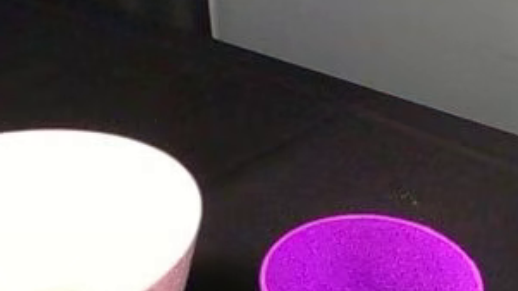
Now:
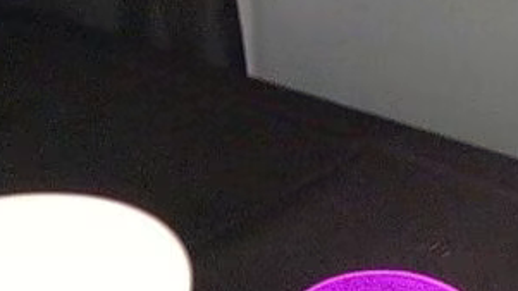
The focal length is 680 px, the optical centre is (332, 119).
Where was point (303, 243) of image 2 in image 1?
[283, 191]
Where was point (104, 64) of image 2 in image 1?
[81, 27]
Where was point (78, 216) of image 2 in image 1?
[88, 148]
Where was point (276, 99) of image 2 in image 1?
[252, 64]
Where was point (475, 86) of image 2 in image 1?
[438, 64]
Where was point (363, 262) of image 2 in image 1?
[340, 208]
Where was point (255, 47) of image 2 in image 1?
[221, 13]
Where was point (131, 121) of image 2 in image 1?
[112, 80]
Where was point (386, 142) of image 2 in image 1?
[358, 105]
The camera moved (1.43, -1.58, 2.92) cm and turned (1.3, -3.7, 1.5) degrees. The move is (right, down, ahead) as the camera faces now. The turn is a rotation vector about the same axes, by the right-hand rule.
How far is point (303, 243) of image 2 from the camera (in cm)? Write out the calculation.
Same point in image 1: (283, 191)
Lens distortion: small
Corrected for the turn = (283, 191) rotated by (-1.3, 3.7, -1.5) degrees = (329, 207)
Shift in y = 207 - 243 = -36 px
Pixels from centre = 207 - 119 = 88 px
Depth = (focal length × move down - pixels from centre × move ahead) / shift = (680 × (-1.58) - 88 × 2.92) / (-36) = (-1074.4 - 256.96) / (-36) = -1331.36 / (-36) = 37.0 cm
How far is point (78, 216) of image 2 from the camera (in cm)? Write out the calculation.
Same point in image 1: (88, 148)
Lens distortion: small
Corrected for the turn = (88, 148) rotated by (-1.3, 3.7, -1.5) degrees = (137, 168)
Shift in x = 137 - 78 = 59 px
Pixels from centre = 137 - 332 = -195 px
Depth = (focal length × move right - pixels from centre × move ahead) / shift = (680 × 1.43 - (-195) × 2.92) / 59 = (972.4 - (-569.4)) / 59 = 1541.8 / 59 = 26.1 cm
